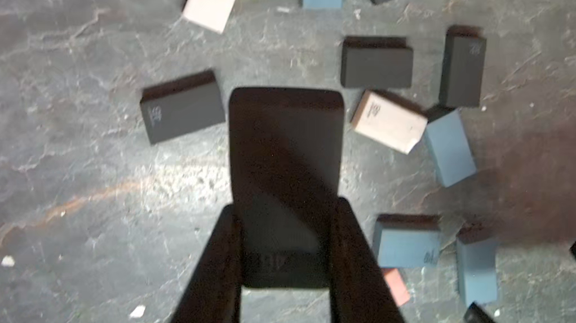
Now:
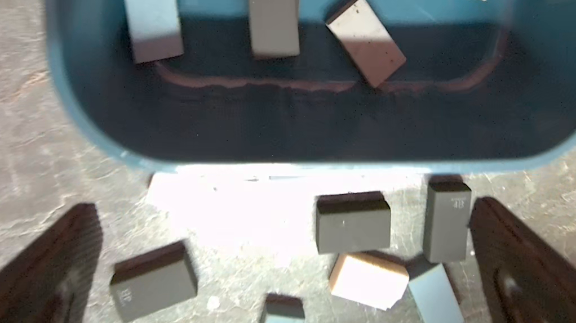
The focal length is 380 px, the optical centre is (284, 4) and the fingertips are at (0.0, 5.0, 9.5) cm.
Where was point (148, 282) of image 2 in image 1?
[177, 102]
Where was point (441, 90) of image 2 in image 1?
out of view
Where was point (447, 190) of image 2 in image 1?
[465, 36]
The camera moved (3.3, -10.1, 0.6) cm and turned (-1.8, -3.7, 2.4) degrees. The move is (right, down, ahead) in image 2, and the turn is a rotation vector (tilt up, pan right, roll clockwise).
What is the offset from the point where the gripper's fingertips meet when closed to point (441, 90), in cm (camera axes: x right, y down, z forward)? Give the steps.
Match in image 1: out of view, so can't triangulate
Depth ≈ 22.6 cm
Right of the camera ≈ 9.3 cm
Down from the camera ≈ 4.8 cm
From the fingertips = (right, down, depth) − fingertips = (9.3, 4.8, 22.6) − (0.0, 5.0, 9.5) = (9.3, -0.2, 13.1) cm
Between the fingers? no
